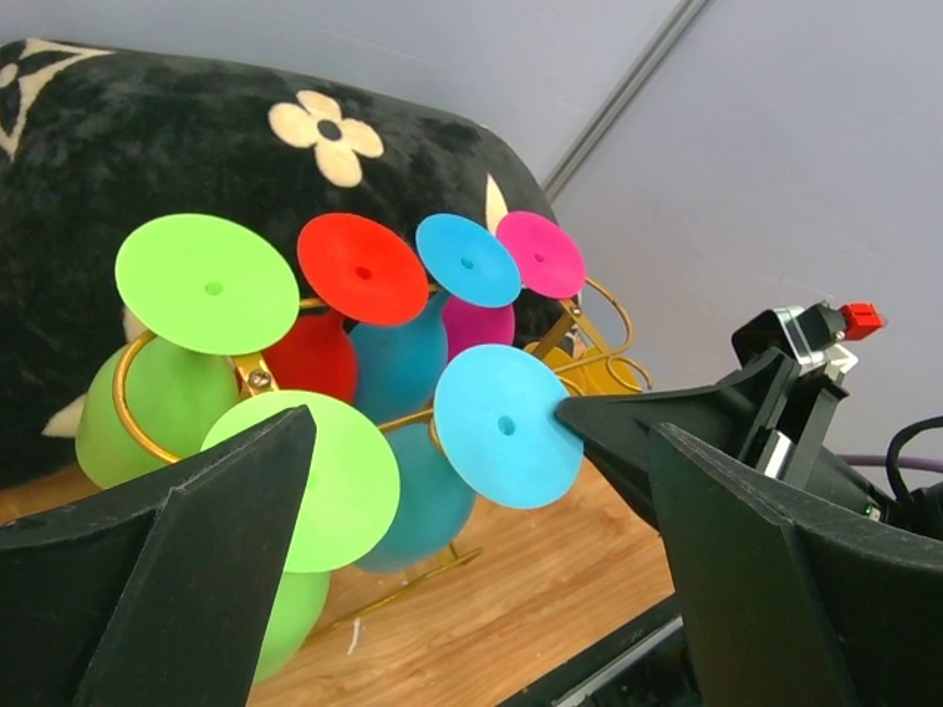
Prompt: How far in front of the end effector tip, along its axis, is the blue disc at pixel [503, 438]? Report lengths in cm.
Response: 4.9cm.

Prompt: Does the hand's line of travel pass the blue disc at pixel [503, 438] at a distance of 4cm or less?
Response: No.

